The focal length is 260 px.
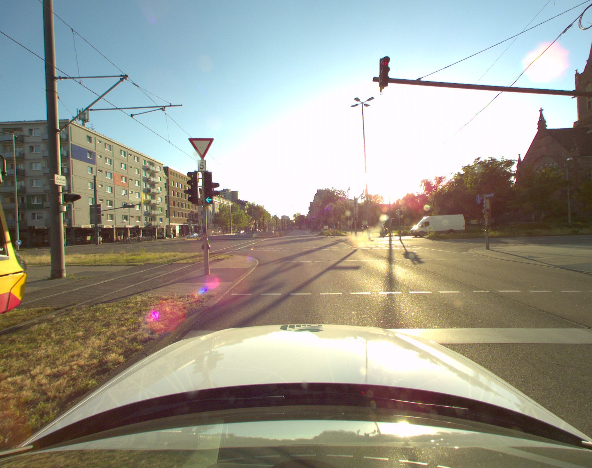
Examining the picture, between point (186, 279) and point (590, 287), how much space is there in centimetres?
1073

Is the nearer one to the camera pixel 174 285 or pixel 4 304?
pixel 4 304

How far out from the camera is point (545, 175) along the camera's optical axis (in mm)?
40827

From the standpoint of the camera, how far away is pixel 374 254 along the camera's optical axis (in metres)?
14.3

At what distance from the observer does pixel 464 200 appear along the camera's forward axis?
5440cm

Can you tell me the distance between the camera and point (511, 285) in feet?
21.3

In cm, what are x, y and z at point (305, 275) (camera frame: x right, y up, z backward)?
(30, -130, -825)

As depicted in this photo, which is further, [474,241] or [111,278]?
[474,241]

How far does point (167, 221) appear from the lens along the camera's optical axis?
7385 centimetres

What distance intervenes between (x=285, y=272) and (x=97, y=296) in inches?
202

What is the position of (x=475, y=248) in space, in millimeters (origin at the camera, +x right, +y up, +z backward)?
(12143, -950, -17343)

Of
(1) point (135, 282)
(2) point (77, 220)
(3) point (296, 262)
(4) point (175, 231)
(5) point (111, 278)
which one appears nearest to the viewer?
(1) point (135, 282)

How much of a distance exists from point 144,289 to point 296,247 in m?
14.1

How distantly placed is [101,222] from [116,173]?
36.4 feet

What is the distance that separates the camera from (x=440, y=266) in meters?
9.78

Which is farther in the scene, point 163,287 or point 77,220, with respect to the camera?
point 77,220

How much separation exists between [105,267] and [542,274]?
53.6ft

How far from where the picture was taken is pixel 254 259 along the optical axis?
12.7m

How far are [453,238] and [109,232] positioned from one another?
224 feet

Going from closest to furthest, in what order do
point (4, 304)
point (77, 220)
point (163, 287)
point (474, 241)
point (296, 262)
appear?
point (4, 304) < point (163, 287) < point (296, 262) < point (474, 241) < point (77, 220)

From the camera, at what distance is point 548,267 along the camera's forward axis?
9.19m

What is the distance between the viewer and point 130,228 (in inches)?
2422

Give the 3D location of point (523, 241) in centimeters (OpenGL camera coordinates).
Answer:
(1877, -60, -2118)
